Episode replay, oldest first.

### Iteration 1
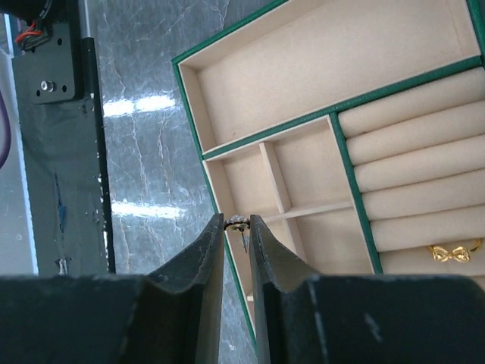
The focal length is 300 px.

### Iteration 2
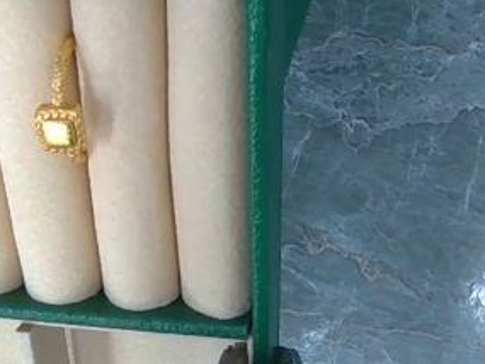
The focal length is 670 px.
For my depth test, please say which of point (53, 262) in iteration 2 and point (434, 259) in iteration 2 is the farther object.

Point (434, 259) in iteration 2.

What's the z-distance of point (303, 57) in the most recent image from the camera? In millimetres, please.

~245 mm.

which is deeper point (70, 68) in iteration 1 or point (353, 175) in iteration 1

Point (70, 68) in iteration 1.

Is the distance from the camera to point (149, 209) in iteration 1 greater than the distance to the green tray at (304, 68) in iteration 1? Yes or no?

Yes.

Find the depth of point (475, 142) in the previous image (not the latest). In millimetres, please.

~131 mm.

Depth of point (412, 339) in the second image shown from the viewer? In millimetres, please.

~246 mm.

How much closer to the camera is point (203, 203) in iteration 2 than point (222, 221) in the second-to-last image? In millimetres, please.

23 mm.

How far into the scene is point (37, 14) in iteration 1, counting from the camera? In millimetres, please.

~255 mm.

